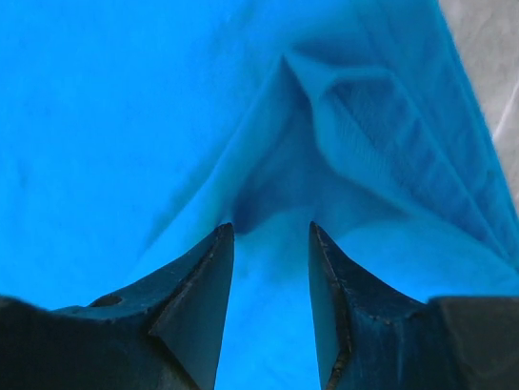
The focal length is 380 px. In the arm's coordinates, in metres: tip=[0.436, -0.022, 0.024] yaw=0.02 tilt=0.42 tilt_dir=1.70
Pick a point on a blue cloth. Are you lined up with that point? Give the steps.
Blue cloth: pixel (157, 102)
Spot straight below the gripper: (271, 221)
Gap right in the image ≈ -0.041 m
Gap up in the image ≈ 0.050 m
Image right, in the arm's axes = (cos(yaw), sin(yaw)) = (cos(0.02), sin(0.02)) = (1.000, 0.020)
Image up, in the arm's axes = (-sin(yaw), cos(yaw)) = (-0.020, 1.000)
Move = gap right · image right + gap up · image up = -0.041 · (1.000, 0.020) + 0.050 · (-0.020, 1.000) = (-0.042, 0.049) m
Goal = tip + move = (0.436, -0.022) + (-0.042, 0.049) = (0.394, 0.027) m
Length of the move = √((-0.042)² + 0.049²) = 0.065 m
Lined up (within 0.02 m)? 0.065 ≥ 0.02, so no
